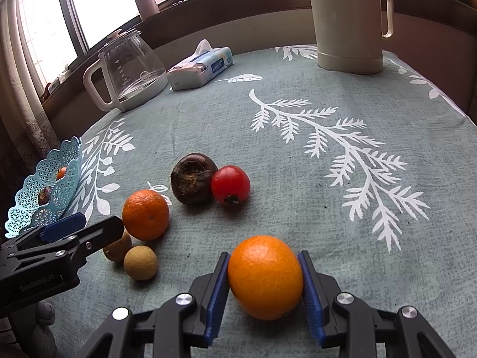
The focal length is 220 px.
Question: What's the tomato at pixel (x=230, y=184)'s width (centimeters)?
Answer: 2.9 centimeters

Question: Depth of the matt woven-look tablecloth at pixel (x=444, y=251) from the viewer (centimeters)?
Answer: 10.2 centimeters

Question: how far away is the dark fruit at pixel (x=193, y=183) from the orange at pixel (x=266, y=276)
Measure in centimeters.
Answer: 10.4 centimeters

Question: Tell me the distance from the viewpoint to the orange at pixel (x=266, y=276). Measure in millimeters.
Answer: 91 millimeters

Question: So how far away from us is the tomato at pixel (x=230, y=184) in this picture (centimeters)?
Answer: 15.2 centimeters

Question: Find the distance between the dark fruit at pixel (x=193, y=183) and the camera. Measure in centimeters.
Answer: 16.5 centimeters

